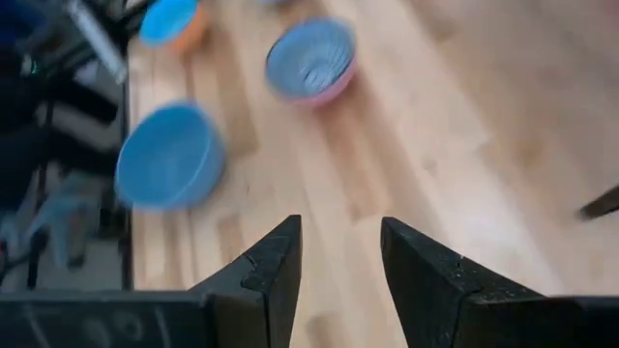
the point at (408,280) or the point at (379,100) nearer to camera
point at (408,280)
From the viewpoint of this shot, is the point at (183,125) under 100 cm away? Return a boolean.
true
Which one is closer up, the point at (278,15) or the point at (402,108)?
point at (402,108)
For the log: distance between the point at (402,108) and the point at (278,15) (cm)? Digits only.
30
